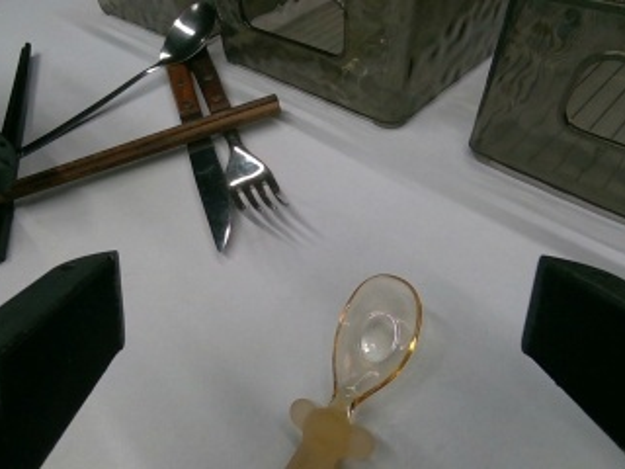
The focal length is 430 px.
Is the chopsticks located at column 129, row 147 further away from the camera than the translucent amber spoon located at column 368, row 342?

Yes

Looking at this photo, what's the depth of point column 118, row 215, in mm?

About 204 mm.

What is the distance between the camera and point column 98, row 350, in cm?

Estimated at 7.6 cm.

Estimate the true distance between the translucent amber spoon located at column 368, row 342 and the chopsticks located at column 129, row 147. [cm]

They're about 16.1 cm apart.

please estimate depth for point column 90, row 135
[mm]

The depth is 251 mm.

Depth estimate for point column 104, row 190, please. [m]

That's 0.217 m.

